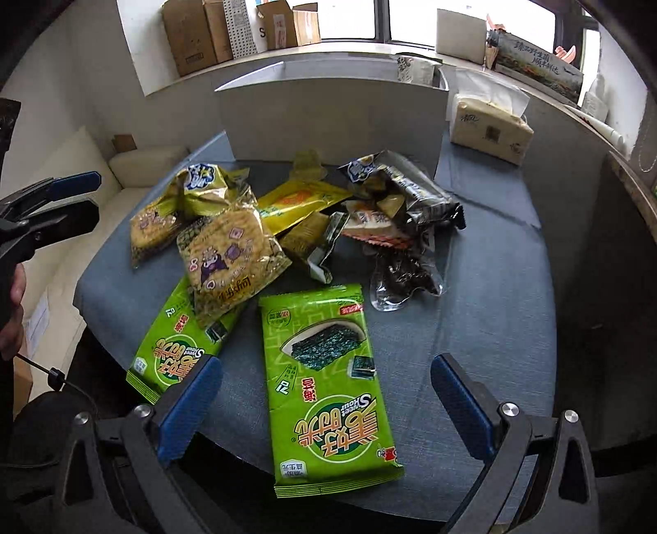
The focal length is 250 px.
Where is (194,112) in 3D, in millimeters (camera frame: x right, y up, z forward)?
(-412, 549, 589)

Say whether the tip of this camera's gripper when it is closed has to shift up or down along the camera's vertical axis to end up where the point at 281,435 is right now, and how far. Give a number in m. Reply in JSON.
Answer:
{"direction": "down", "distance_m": 0.054}

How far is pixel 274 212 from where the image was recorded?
221 millimetres

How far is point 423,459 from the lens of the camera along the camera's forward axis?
126 millimetres

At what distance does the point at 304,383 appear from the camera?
149mm

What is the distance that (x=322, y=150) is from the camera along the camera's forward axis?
28.3cm

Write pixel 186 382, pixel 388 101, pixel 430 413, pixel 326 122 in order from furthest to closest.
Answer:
pixel 326 122 > pixel 388 101 > pixel 430 413 > pixel 186 382

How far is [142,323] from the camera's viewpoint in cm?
19.6

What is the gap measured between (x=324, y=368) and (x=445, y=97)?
0.873 ft

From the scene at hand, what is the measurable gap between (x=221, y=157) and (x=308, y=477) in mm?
426

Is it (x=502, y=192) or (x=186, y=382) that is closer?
(x=186, y=382)

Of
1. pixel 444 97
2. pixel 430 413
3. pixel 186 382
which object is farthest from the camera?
pixel 444 97

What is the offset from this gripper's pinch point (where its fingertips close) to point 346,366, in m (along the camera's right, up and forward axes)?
(0.013, -0.014, 0.022)

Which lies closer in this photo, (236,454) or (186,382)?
(186,382)

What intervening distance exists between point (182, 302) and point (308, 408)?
0.435ft

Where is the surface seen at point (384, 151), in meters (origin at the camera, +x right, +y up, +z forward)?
(0.057, 0.124, 0.208)

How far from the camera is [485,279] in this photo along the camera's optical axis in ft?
0.631

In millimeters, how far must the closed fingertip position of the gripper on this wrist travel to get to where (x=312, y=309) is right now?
52

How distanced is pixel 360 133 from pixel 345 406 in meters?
0.269

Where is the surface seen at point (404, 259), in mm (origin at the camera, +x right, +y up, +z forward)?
(63, 20, 191)

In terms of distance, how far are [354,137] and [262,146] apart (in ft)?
0.428

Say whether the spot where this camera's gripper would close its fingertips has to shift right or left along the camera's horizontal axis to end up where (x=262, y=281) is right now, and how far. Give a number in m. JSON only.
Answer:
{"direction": "left", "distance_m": 0.043}

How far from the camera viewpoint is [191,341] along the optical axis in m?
0.169

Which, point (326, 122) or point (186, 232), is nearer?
point (186, 232)

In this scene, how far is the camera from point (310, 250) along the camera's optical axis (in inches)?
7.40

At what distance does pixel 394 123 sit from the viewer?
22.3 centimetres

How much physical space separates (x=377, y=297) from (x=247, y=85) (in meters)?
0.284
